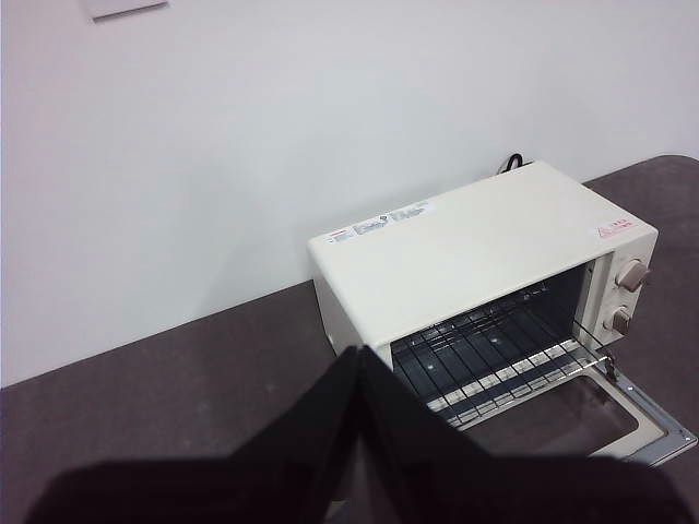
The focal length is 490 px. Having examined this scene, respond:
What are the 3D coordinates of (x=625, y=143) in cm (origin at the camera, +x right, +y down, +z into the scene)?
(54.4, -24.3, 101.3)

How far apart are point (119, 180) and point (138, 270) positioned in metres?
0.151

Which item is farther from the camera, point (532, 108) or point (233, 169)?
point (532, 108)

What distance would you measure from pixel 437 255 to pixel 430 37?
363 millimetres

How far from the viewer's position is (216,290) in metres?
0.845

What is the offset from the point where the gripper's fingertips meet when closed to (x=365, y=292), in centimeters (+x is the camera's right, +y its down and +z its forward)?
(0.7, 0.3, 41.9)

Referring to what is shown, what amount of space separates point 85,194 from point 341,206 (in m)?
0.379

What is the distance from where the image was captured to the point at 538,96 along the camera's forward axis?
86.6cm

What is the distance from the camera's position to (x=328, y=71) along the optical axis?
70.6 cm

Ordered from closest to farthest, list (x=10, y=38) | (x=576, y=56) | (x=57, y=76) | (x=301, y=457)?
(x=301, y=457)
(x=10, y=38)
(x=57, y=76)
(x=576, y=56)

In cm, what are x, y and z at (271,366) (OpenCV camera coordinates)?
(-13.1, 15.7, 75.2)

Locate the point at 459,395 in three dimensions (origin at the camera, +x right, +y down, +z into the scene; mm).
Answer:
(127, 167, 621)

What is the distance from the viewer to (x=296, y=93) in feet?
2.319

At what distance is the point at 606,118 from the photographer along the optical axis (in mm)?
954

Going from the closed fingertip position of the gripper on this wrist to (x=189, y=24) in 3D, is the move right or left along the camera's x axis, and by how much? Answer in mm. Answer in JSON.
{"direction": "left", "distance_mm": 208}

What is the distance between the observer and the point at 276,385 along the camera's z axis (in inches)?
28.33

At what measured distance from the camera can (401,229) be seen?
2.061 ft

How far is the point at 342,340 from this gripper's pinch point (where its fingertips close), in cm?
51.5

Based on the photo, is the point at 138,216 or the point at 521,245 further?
the point at 138,216

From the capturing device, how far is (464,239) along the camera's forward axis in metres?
0.594

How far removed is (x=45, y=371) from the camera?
0.805 m

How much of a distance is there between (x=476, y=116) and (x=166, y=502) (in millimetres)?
864

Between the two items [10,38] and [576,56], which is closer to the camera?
[10,38]

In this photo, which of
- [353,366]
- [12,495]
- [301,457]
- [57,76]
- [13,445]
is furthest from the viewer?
[13,445]

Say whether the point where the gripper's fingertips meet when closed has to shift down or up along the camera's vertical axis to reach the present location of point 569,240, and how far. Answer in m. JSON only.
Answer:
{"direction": "up", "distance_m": 0.055}

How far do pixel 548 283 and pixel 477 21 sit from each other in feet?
1.330

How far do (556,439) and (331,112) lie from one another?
1.763ft
